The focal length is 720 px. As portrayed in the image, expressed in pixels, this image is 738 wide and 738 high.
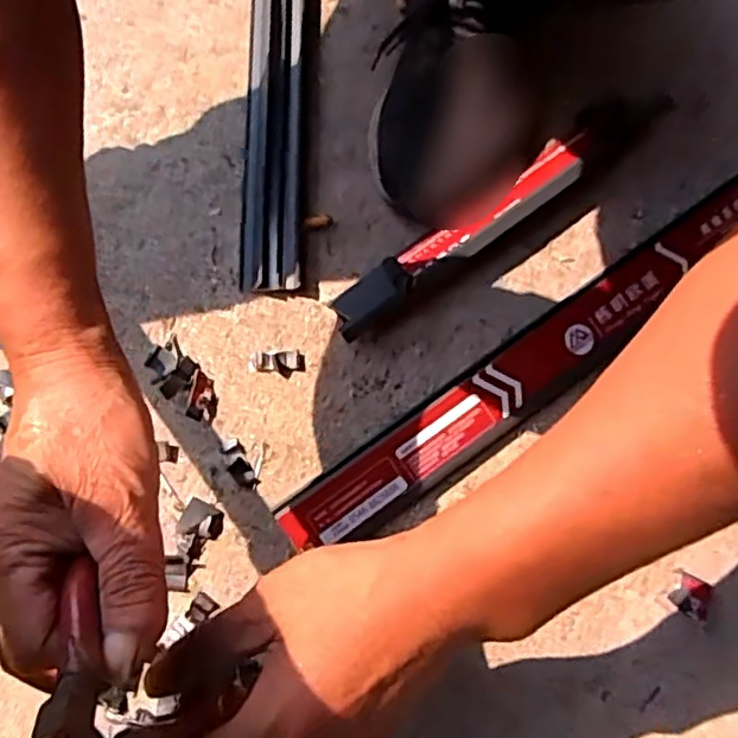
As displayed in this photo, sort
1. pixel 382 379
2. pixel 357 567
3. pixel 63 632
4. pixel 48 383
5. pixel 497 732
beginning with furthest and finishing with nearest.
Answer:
pixel 382 379 > pixel 497 732 > pixel 357 567 > pixel 48 383 > pixel 63 632

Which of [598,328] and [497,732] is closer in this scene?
[497,732]

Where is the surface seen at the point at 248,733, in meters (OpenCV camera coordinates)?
(-0.049, 0.148, 0.283)

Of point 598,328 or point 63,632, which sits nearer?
point 63,632

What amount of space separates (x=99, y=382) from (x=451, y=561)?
0.530 ft

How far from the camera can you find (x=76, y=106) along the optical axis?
321mm

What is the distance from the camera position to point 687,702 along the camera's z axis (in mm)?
487

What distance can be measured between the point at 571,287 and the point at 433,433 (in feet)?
0.551

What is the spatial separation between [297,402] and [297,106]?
0.250m

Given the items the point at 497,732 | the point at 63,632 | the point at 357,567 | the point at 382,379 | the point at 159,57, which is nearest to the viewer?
the point at 63,632

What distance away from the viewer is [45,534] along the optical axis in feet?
0.860

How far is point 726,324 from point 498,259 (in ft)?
1.034

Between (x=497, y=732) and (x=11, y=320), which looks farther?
(x=497, y=732)

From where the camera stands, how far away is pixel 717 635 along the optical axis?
0.500 metres

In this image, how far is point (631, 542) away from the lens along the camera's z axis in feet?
0.968

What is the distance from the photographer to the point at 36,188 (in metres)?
0.286

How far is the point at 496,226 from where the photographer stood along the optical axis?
1.844ft

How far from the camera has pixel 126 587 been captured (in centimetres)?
26.1

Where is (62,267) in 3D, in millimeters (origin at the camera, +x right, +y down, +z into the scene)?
(-127, -42, 288)

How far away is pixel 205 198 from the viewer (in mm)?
575

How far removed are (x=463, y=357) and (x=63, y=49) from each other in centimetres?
34.6

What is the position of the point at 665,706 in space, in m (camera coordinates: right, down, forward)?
(0.188, 0.219, 0.486)

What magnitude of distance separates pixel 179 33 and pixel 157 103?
7.1cm
